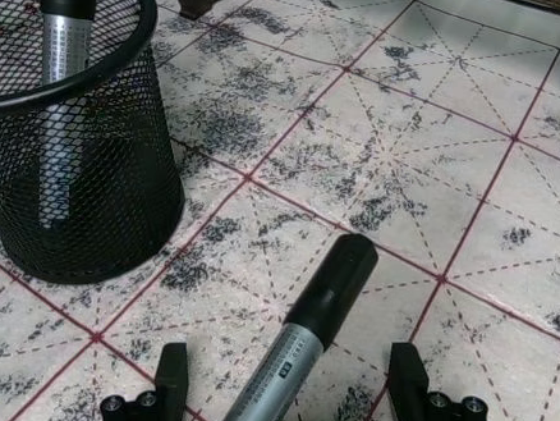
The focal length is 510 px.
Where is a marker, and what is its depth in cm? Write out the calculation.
Location: (317, 314)
Opposite edges: (269, 351), (307, 374)
Size in pixels = √((307 − 269)² + (374 − 351)²) = 44 px
Real size ≈ 1.5 cm
Distance = focal length × real size / size in pixels = 510 × 1.5 / 44 = 17.4 cm
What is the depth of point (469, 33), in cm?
32.0
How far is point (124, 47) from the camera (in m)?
0.15
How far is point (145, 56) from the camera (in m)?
0.17
